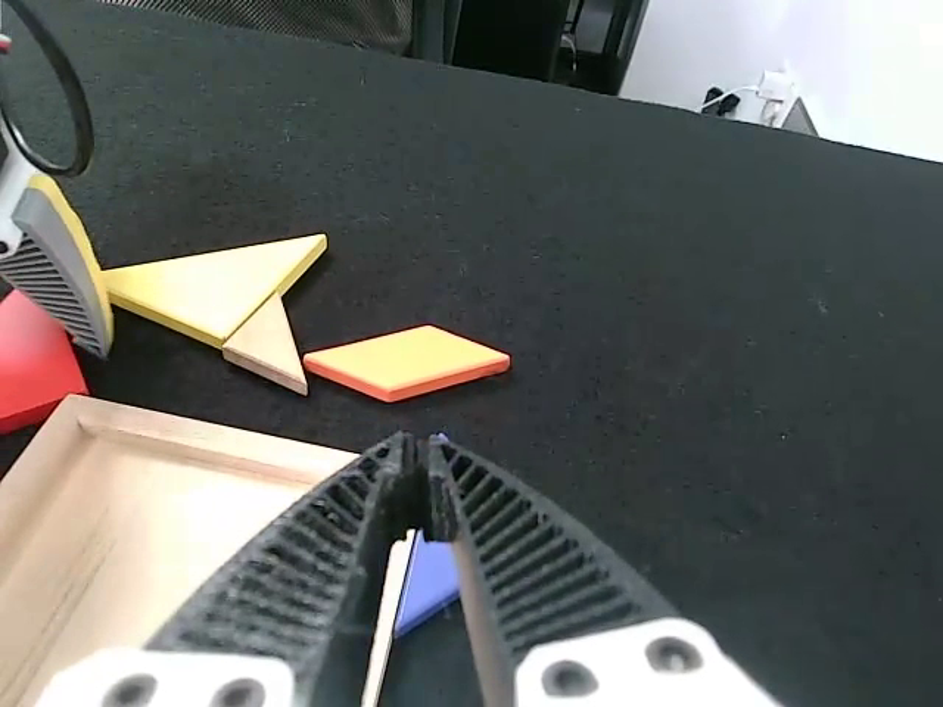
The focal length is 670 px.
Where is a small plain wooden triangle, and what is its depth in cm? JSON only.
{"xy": [260, 346], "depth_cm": 24.5}
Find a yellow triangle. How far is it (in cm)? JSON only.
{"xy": [204, 295], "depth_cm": 26.0}
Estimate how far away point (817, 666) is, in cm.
19.1
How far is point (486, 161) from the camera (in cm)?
34.0
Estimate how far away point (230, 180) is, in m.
0.312
